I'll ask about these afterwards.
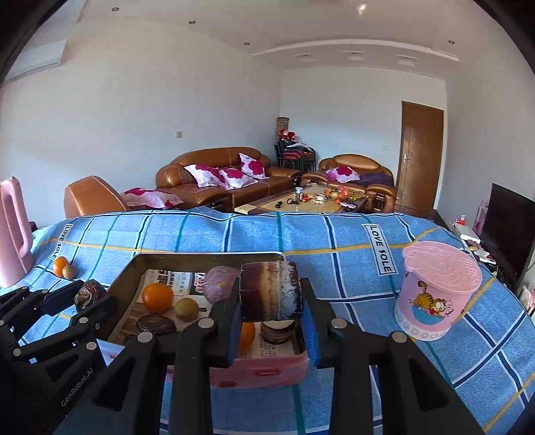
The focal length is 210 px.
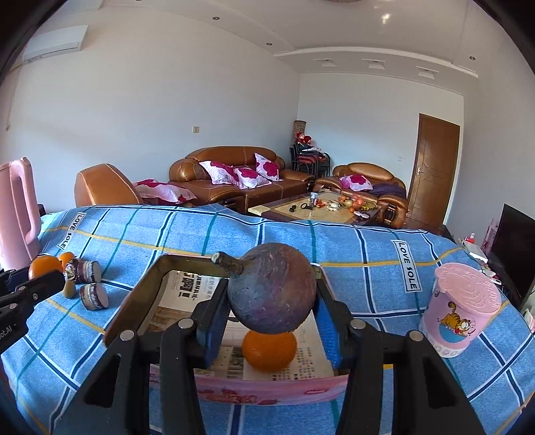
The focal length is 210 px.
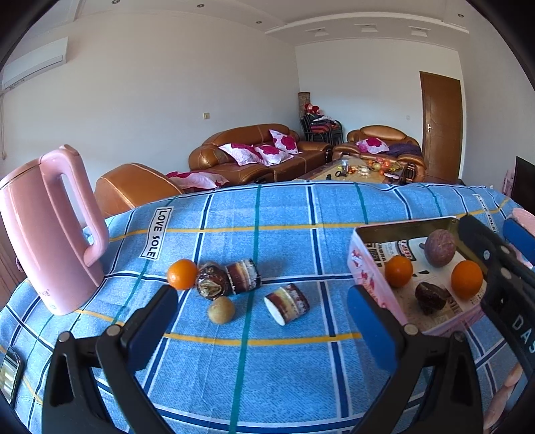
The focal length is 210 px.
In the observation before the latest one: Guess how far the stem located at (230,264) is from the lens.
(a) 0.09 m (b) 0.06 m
a
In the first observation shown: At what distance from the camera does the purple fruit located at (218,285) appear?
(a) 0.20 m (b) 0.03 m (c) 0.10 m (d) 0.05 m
a
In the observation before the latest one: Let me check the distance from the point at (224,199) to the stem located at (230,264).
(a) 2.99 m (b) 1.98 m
b
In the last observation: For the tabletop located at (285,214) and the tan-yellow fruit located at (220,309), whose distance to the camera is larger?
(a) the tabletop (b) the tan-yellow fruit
a
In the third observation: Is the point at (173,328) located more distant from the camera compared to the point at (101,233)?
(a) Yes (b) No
b
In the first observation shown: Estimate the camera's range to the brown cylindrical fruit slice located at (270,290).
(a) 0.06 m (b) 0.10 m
b
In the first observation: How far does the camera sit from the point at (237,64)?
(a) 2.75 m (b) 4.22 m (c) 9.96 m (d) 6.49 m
a
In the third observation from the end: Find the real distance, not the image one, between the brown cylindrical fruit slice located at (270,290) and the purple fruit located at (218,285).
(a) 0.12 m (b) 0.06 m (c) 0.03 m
a
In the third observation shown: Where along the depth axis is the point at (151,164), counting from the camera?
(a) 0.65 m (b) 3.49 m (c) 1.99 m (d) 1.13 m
c
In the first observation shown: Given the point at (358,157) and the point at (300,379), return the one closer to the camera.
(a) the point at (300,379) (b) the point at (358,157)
a
